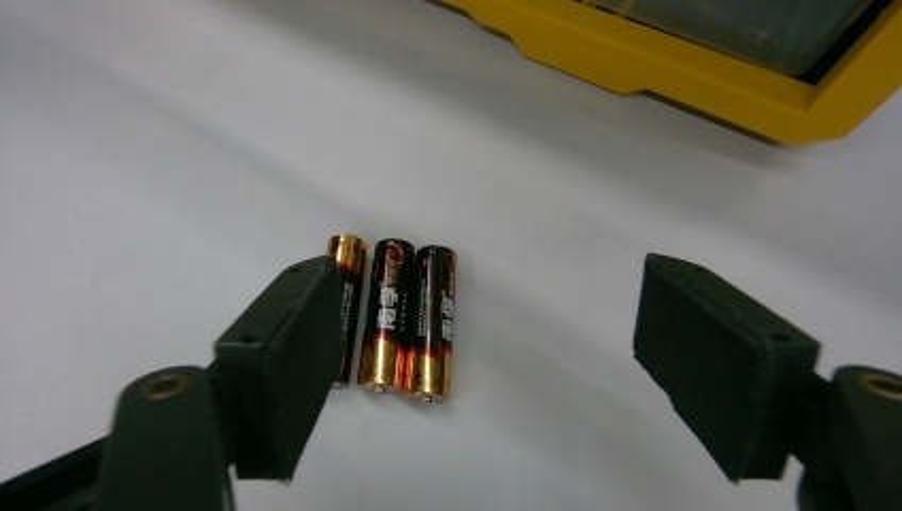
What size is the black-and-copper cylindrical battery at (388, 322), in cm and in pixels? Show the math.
Actual span ~ 4.9 cm
Endpoints: (380, 389), (399, 239)
Span in pixels = sqrt((399 - 380)**2 + (389 - 239)**2) = 151 px
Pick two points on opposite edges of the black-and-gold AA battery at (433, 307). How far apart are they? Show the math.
Actual span ~ 4.9 cm
Endpoints: (425, 400), (439, 247)
Span in pixels = sqrt((439 - 425)**2 + (400 - 247)**2) = 154 px
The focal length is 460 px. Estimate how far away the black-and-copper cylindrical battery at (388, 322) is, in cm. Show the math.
Depth = focal length * actual span / span in pixels = 460 * 4.9 / 151 = 14.9 cm
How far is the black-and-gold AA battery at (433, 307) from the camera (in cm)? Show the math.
Depth = focal length * actual span / span in pixels = 460 * 4.9 / 154 = 14.6 cm
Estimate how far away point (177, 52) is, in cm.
21.6
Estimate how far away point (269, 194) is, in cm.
17.9
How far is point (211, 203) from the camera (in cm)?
17.8
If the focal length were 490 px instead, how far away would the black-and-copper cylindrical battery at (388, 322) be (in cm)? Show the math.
Depth = focal length * actual span / span in pixels = 490 * 4.9 / 151 = 15.9 cm
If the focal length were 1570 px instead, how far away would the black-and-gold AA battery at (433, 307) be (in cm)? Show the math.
Depth = focal length * actual span / span in pixels = 1570 * 4.9 / 154 = 50.0 cm
